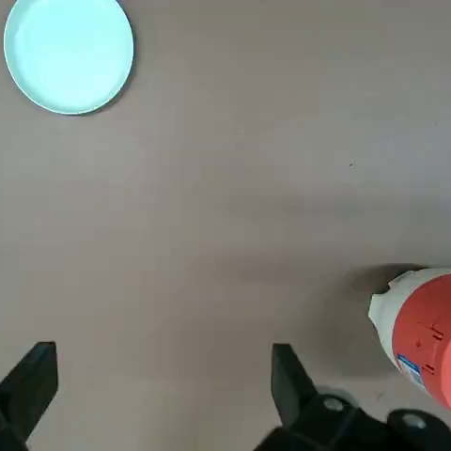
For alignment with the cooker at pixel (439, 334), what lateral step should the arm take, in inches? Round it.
right by 12
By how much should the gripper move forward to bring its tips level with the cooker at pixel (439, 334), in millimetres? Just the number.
268
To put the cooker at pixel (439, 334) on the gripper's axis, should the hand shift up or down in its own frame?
down
